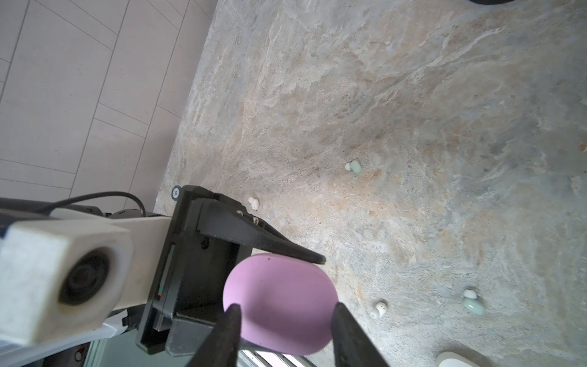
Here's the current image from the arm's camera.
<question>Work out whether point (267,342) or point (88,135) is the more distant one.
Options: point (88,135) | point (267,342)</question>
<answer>point (88,135)</answer>
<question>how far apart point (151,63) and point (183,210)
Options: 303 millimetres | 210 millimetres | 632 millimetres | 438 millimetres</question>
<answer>632 millimetres</answer>
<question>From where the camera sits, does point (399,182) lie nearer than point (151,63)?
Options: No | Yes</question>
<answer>Yes</answer>
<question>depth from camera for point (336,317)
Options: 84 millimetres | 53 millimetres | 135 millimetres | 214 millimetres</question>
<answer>84 millimetres</answer>
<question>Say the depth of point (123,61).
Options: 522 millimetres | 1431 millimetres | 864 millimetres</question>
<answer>522 millimetres</answer>
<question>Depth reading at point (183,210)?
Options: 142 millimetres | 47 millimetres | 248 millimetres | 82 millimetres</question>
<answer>142 millimetres</answer>
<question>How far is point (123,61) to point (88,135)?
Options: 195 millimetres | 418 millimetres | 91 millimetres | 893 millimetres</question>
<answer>195 millimetres</answer>
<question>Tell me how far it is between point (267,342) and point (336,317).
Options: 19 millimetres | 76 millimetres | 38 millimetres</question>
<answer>38 millimetres</answer>
